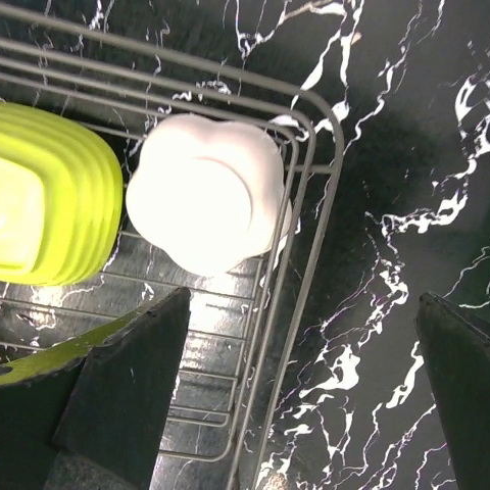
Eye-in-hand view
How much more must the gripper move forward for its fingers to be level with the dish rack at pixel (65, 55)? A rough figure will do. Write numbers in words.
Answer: One hundred forty-seven millimetres.
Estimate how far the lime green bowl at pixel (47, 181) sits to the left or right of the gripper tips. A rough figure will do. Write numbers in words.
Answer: Left one hundred twenty-five millimetres.
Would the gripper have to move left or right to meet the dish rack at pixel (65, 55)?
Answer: Left.
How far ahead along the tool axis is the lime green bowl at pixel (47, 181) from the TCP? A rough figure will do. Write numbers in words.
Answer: Seventy-one millimetres.
